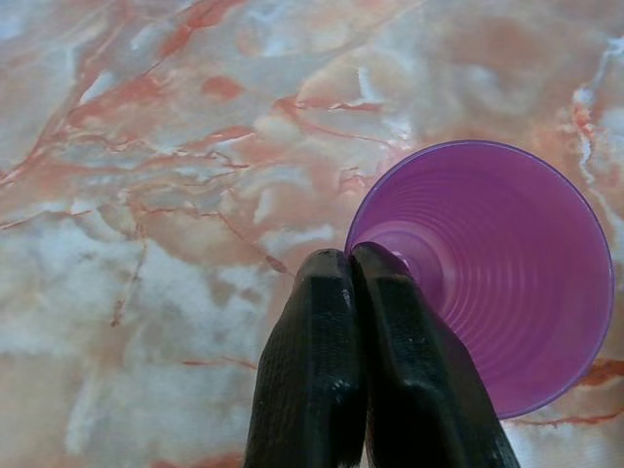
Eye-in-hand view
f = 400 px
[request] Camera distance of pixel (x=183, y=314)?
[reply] around 19.3 cm
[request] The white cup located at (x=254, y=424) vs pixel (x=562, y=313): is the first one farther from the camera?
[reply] This image doesn't seem to have a white cup in it.
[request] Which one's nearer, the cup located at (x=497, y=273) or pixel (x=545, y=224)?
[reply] pixel (x=545, y=224)
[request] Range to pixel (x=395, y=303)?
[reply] around 7.0 cm
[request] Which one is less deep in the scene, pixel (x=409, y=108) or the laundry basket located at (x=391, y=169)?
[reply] There isn't a laundry basket in this view.
